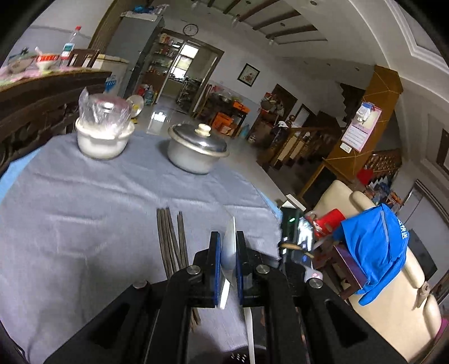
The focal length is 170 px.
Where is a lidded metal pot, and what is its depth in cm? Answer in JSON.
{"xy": [196, 151], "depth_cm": 48.6}
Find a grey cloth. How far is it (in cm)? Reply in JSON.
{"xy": [84, 218], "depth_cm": 23.1}
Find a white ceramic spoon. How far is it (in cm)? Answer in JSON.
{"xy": [229, 246], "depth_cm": 10.8}
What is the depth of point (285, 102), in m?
4.688
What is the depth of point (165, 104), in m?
4.024
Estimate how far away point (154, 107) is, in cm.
351.3
